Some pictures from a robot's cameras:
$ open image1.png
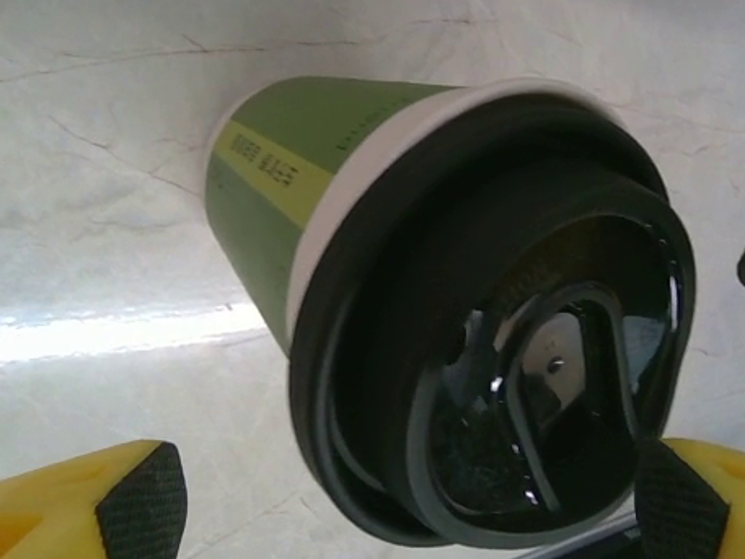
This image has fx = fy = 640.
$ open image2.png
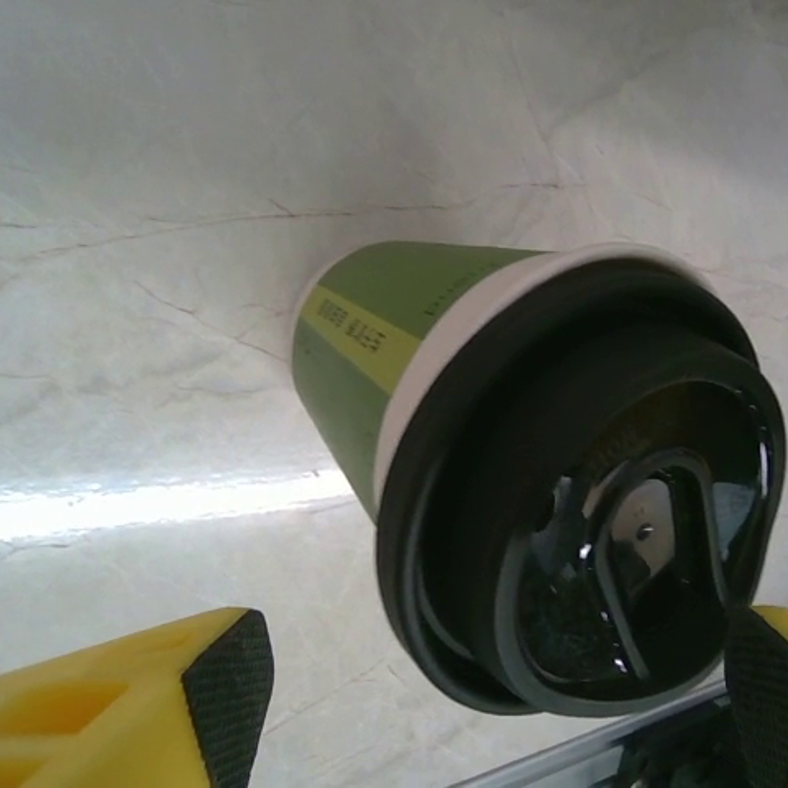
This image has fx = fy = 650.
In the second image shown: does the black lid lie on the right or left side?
Right
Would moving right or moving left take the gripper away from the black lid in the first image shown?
Left
